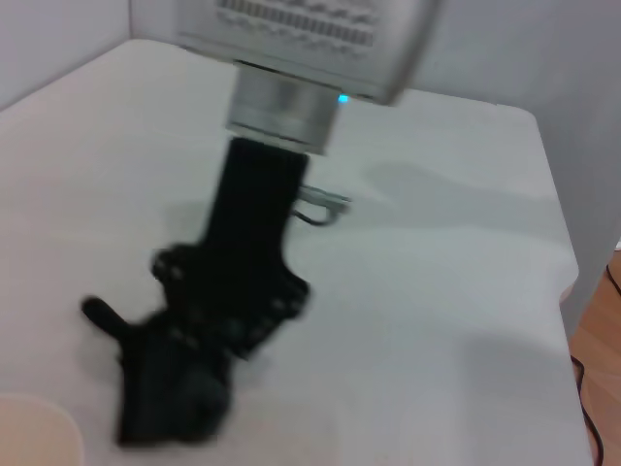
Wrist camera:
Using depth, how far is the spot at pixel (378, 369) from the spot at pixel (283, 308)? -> Best guess: 3.7 inches.
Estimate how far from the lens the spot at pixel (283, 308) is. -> Depth: 13.4 inches.
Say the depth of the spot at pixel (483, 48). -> Its depth is about 31.6 inches.
